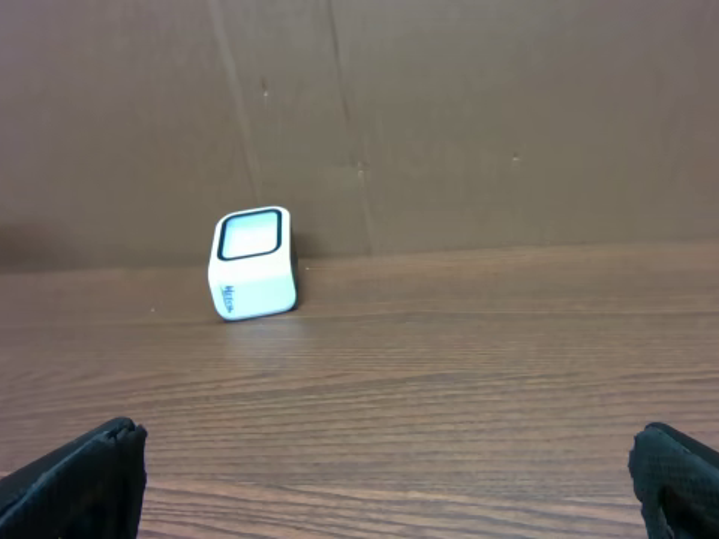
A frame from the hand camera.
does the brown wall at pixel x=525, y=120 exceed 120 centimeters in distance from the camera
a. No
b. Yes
a.

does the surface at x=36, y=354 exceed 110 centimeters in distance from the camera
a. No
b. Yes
a.

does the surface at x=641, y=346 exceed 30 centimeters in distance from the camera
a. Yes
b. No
a.

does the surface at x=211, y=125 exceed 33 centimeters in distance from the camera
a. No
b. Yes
b.

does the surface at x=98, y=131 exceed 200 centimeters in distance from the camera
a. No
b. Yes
a.

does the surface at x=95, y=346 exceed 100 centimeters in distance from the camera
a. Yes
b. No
b.

